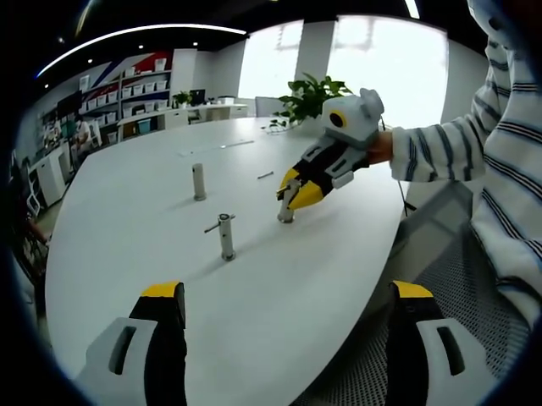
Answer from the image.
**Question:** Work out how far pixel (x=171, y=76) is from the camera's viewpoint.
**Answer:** It's 312.4 centimetres away.

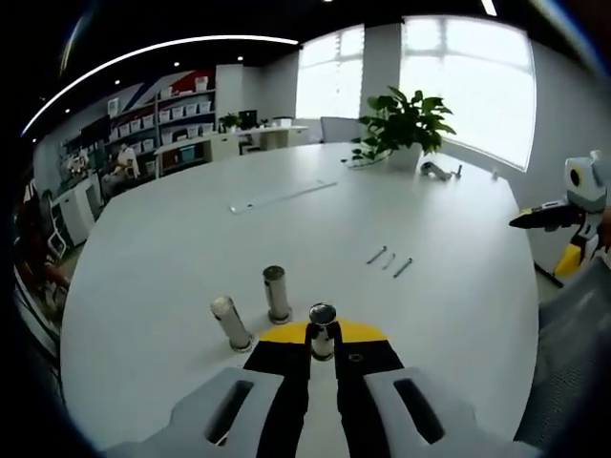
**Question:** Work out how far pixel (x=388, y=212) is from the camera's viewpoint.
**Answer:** It's 41.8 centimetres away.

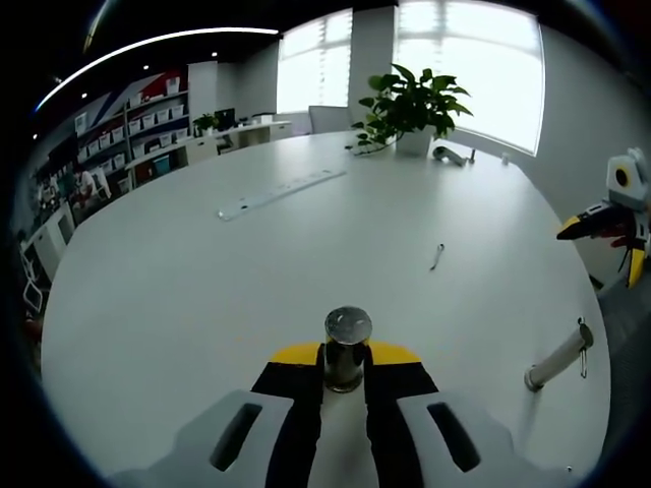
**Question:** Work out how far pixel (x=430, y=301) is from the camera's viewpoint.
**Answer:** It's 17.7 centimetres away.

